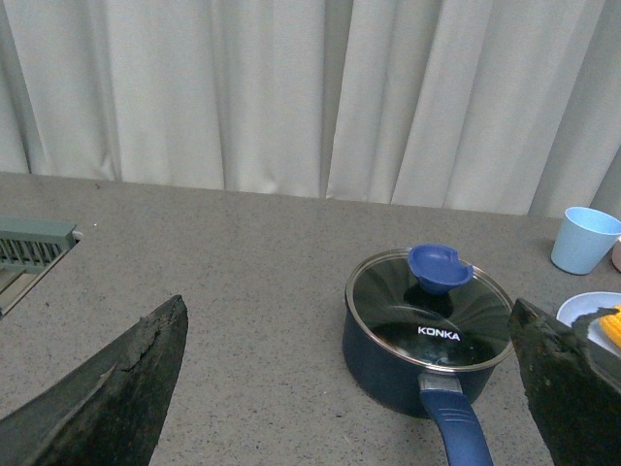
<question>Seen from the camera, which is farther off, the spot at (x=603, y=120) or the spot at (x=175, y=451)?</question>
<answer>spot at (x=603, y=120)</answer>
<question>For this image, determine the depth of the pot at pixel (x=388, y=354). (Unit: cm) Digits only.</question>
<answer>33.4</answer>
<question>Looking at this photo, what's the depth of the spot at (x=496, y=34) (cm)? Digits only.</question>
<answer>57.9</answer>
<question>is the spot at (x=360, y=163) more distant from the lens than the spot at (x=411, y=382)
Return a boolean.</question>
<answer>true</answer>
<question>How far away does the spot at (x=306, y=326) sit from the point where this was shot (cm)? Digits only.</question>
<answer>46.3</answer>
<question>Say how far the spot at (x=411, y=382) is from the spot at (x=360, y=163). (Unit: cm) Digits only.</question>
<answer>44.0</answer>
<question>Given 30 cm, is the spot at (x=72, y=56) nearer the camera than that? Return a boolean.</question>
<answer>false</answer>
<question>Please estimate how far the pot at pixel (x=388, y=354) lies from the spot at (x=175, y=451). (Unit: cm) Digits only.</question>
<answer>20.3</answer>
